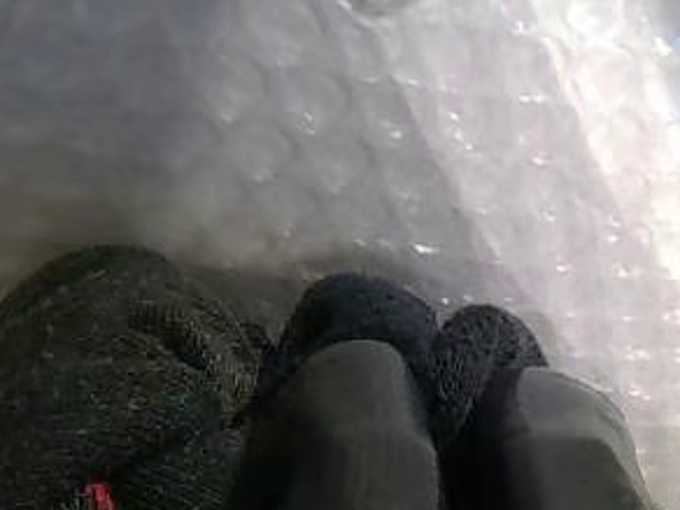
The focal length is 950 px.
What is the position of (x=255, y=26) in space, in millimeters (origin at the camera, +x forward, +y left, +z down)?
(91, 8, -22)

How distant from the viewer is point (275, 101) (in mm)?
98

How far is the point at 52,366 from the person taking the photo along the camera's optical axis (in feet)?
0.311

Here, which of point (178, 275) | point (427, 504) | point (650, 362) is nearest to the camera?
point (427, 504)

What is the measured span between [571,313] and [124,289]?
61mm

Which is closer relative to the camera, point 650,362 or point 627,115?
point 627,115

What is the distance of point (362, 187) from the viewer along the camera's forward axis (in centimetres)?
10.7

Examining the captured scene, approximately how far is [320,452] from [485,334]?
0.089ft

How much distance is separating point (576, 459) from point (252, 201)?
0.173ft

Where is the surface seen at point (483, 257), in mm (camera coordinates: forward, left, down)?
(119, -18, 1)

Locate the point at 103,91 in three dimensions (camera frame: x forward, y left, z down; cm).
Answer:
(9.4, 2.3, -1.6)

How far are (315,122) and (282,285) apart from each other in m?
0.024

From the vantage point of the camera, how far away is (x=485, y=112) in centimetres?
10.5

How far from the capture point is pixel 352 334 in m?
0.092

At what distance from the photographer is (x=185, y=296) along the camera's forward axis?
0.341 ft

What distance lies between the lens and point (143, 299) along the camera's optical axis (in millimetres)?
104

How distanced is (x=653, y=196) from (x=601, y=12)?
2.9cm

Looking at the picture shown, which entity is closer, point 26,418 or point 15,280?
point 26,418

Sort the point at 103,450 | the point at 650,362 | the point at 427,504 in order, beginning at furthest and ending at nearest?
the point at 650,362
the point at 103,450
the point at 427,504

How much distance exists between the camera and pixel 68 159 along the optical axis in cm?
10.0

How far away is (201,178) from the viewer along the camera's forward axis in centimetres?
10.5

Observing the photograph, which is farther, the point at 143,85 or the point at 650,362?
the point at 650,362

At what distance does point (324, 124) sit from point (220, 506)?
4.2 cm
